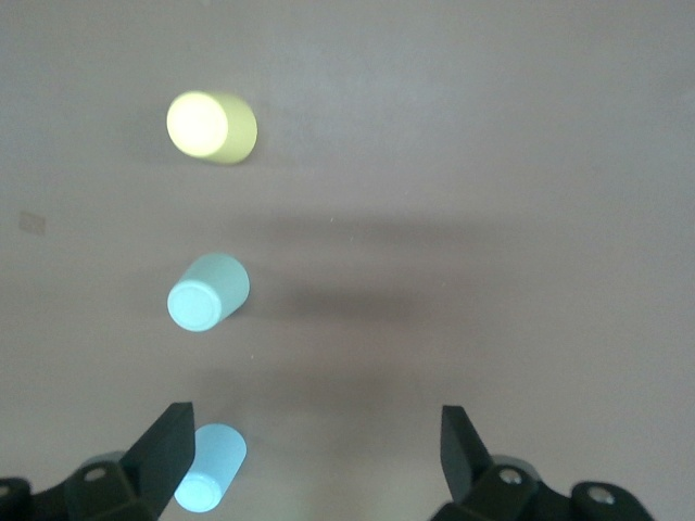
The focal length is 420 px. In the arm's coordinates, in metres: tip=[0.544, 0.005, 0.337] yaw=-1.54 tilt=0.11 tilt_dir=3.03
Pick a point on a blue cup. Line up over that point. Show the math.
Blue cup: at (213, 287)
Spot straight below the gripper: (342, 247)
Gap right in the image ≈ -0.131 m
Gap up in the image ≈ -0.026 m
Image right, in the arm's axes = (cos(yaw), sin(yaw)) = (cos(-1.54), sin(-1.54)) = (0.031, -1.000)
Image up, in the arm's axes = (-sin(yaw), cos(yaw)) = (1.000, 0.031)
Move = gap right × image right + gap up × image up = -0.131 × (0.031, -1.000) + (-0.026) × (1.000, 0.031) = (-0.030, 0.130) m
Target = tip + move = (0.544, 0.005) + (-0.030, 0.130) = (0.514, 0.135) m
Length of the move = √((-0.030)² + 0.130²) = 0.133 m
Lined up before moving (within 0.02 m)? 0.133 ≥ 0.02, so no
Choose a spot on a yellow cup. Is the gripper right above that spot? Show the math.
Yellow cup: at (211, 125)
Spot straight below the gripper: (342, 247)
Gap right in the image ≈ -0.115 m
Gap up in the image ≈ 0.132 m
Image right, in the arm's axes = (cos(yaw), sin(yaw)) = (cos(-1.54), sin(-1.54)) = (0.031, -1.000)
Image up, in the arm's axes = (-sin(yaw), cos(yaw)) = (1.000, 0.031)
Move = gap right × image right + gap up × image up = -0.115 × (0.031, -1.000) + 0.132 × (1.000, 0.031) = (0.128, 0.119) m
Target = tip + move = (0.544, 0.005) + (0.128, 0.119) = (0.672, 0.124) m
Length of the move = √(0.128² + 0.119²) = 0.175 m
Lined up (within 0.02 m)? 0.175 ≥ 0.02, so no
